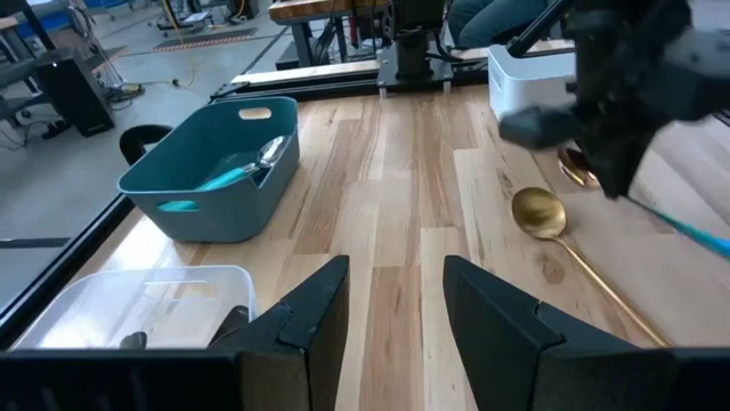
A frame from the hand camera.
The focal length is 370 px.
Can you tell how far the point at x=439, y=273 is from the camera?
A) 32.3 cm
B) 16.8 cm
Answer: A
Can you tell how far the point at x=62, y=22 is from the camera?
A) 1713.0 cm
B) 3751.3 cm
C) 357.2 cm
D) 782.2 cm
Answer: C
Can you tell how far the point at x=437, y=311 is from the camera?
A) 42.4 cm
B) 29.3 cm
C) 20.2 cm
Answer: B
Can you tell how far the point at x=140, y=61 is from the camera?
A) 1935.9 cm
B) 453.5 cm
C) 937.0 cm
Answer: B
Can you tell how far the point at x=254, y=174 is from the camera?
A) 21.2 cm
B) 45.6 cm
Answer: B
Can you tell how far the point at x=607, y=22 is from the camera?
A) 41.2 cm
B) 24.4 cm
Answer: B
